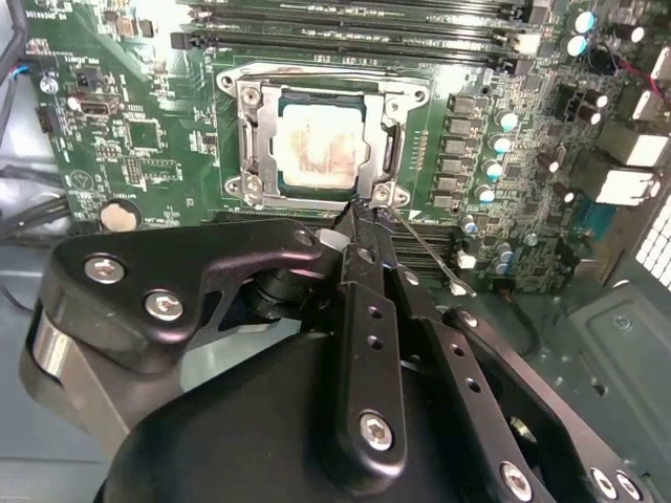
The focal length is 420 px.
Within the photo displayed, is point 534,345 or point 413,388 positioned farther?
point 534,345

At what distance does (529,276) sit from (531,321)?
3.5 cm

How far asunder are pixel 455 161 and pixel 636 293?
110 millimetres

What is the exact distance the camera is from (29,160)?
0.239m

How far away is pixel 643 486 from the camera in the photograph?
0.266ft

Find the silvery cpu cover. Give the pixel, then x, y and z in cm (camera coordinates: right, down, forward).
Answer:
[275,147], at (-2.9, -5.2, 21.1)

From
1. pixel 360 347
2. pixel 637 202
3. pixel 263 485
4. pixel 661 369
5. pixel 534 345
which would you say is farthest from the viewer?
pixel 534 345

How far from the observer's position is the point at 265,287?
106 mm

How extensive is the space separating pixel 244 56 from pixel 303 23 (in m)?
0.031

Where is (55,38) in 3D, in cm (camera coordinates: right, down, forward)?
(-12.9, -9.8, 19.0)

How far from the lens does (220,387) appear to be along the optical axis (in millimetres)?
66

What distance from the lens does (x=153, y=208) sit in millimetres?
238

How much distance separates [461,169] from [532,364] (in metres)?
0.111

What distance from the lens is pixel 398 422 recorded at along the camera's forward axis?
66mm

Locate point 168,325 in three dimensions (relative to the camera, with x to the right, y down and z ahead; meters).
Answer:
(-0.026, 0.012, 0.066)

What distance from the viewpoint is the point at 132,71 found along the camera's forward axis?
0.650ft

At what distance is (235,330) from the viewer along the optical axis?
0.101 m

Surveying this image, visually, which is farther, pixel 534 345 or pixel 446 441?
pixel 534 345
